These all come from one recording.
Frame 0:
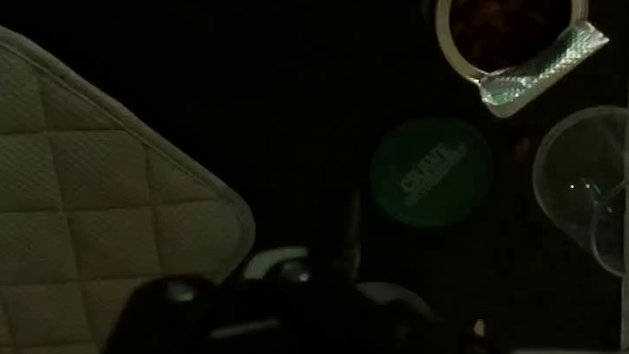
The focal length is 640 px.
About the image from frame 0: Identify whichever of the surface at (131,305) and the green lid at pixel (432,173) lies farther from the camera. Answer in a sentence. Out of the surface at (131,305) and the green lid at pixel (432,173), the one further from the camera is the green lid at pixel (432,173).
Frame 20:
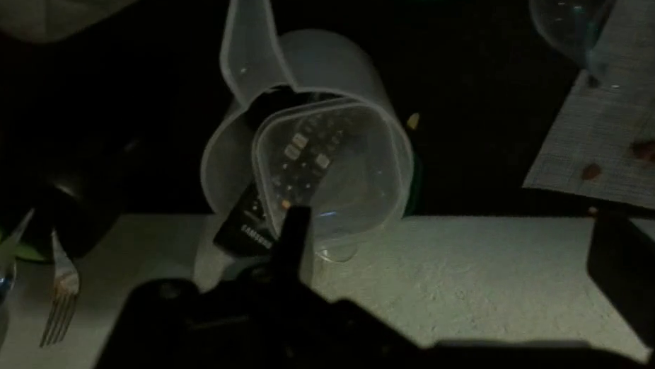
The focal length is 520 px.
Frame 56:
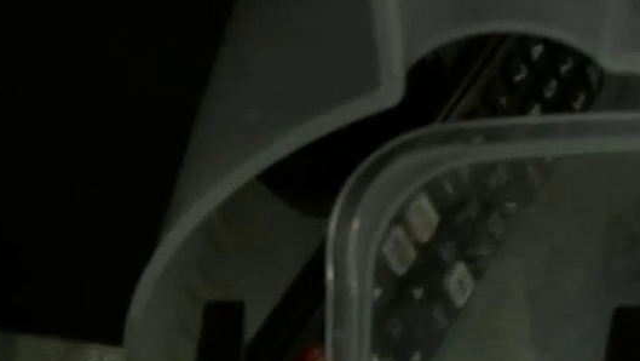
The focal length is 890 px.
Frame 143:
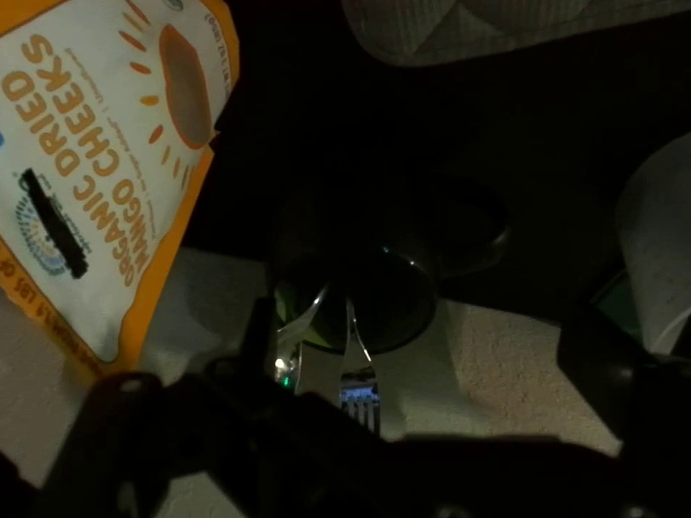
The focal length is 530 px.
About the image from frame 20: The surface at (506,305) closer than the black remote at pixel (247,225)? Nope
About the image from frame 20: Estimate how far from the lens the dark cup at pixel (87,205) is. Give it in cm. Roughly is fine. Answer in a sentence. Along the camera's viewing axis, the dark cup at pixel (87,205) is 36cm out.
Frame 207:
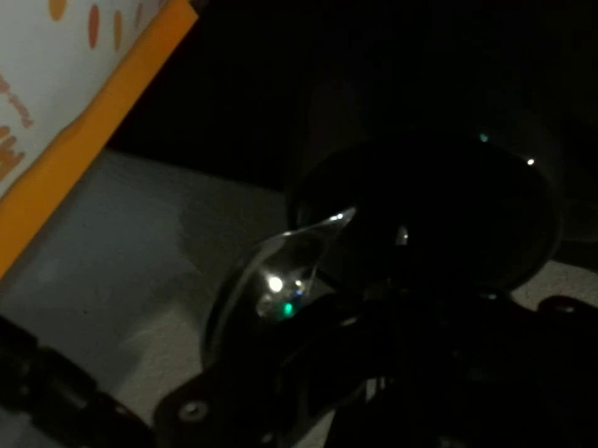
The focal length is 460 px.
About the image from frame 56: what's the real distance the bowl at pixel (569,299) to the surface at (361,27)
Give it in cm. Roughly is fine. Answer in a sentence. The distance from the bowl at pixel (569,299) to the surface at (361,27) is 10cm.
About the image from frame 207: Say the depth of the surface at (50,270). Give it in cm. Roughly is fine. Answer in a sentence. From the lens, the surface at (50,270) is about 23cm away.
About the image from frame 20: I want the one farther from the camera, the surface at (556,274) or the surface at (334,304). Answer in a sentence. Of the surface at (556,274) and the surface at (334,304), the camera is farther from the surface at (556,274).
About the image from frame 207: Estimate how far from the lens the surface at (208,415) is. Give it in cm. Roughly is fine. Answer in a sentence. The camera's distance to the surface at (208,415) comes out to 8cm.
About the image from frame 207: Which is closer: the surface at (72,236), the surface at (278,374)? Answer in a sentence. Of the surface at (72,236) and the surface at (278,374), the camera is closer to the surface at (278,374).
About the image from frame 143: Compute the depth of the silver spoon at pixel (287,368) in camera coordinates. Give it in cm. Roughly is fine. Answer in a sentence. The depth of the silver spoon at pixel (287,368) is 27cm.
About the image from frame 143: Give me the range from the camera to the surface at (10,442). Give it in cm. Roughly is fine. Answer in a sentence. The surface at (10,442) is at a depth of 29cm.
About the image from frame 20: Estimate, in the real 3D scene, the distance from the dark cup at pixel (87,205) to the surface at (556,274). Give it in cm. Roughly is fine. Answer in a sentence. The direct distance between the dark cup at pixel (87,205) and the surface at (556,274) works out to 38cm.
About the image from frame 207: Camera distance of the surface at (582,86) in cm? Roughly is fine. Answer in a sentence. The estimated depth of the surface at (582,86) from the camera is 21cm.
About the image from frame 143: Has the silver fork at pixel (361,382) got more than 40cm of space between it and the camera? Nope
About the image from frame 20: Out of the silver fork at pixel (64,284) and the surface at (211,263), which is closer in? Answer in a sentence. Depth-wise, of the silver fork at pixel (64,284) and the surface at (211,263), the nearer is the silver fork at pixel (64,284).
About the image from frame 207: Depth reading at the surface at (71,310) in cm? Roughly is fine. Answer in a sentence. The surface at (71,310) appears at a camera distance of 22cm.
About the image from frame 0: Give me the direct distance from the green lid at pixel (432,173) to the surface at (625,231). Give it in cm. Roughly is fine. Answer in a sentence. The Euclidean distance from the green lid at pixel (432,173) to the surface at (625,231) measures 16cm.
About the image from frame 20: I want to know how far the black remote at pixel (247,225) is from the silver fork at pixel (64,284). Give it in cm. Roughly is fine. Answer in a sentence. The distance of the black remote at pixel (247,225) from the silver fork at pixel (64,284) is about 16cm.
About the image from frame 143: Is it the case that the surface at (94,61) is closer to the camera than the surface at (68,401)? Yep
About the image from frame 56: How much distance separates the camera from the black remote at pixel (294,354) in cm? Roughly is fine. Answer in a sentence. The black remote at pixel (294,354) lies at roughly 17cm from the camera.
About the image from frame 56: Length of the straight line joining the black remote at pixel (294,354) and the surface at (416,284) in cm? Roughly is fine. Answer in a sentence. Measured in 3D, the distance from the black remote at pixel (294,354) to the surface at (416,284) is 4cm.
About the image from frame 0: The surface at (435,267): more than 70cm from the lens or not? Nope
